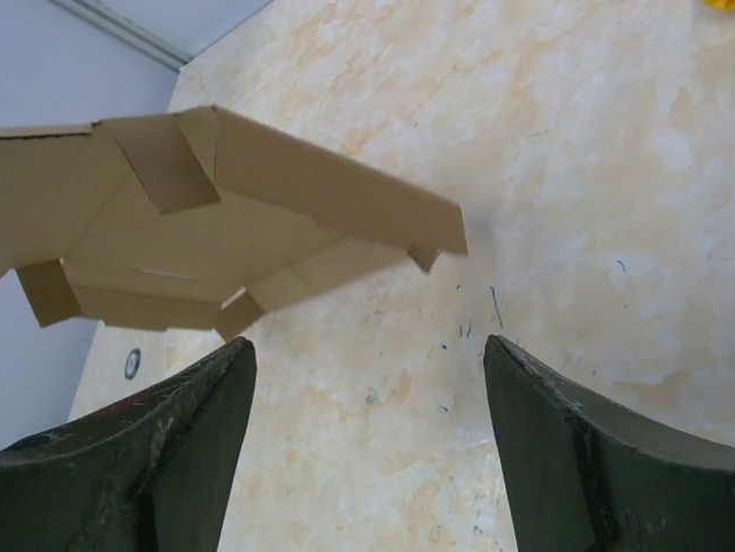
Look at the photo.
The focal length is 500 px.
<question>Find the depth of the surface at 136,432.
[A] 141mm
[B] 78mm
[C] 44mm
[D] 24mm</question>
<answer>B</answer>
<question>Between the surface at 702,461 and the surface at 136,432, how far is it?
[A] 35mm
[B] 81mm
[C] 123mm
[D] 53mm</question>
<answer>B</answer>
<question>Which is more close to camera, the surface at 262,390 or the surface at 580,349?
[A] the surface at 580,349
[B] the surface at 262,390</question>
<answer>A</answer>
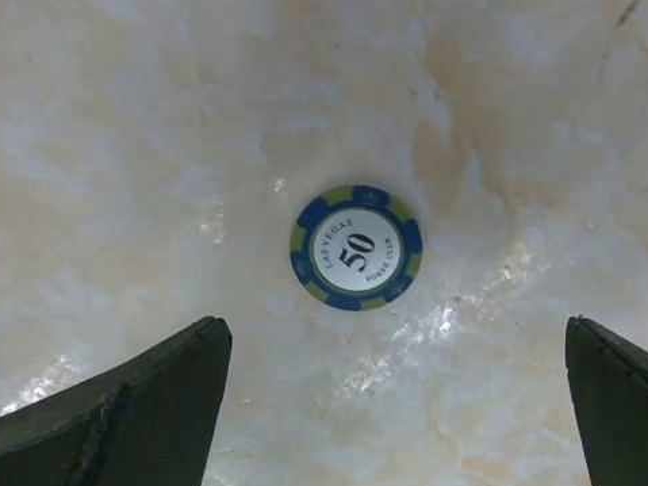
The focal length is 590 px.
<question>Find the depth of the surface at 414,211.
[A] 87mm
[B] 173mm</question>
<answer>B</answer>
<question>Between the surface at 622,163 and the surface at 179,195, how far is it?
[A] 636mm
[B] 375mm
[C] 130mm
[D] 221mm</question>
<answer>C</answer>
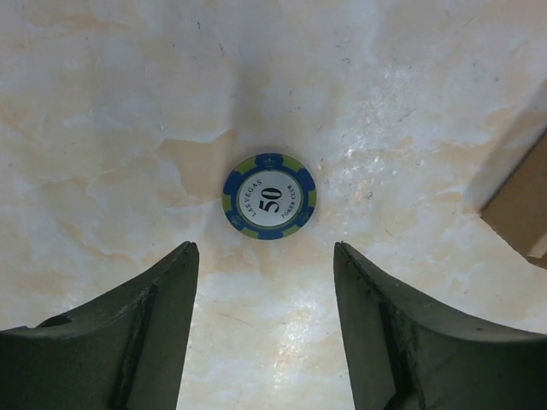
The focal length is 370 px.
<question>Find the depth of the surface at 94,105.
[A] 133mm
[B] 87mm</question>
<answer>A</answer>
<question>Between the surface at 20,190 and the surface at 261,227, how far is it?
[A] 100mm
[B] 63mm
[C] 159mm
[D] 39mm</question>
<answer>A</answer>
